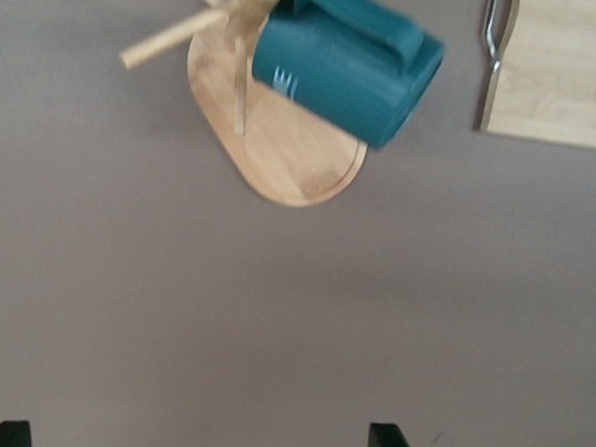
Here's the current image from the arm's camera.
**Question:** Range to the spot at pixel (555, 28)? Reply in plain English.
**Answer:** 602 millimeters, roughly.

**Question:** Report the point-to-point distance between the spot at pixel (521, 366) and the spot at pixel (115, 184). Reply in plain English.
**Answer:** About 508 millimeters, straight-line.

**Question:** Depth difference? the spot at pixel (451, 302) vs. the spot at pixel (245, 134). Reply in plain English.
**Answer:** About 89 millimeters further away.

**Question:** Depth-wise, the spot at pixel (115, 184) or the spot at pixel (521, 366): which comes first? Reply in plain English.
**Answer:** The spot at pixel (115, 184), by the look of it.

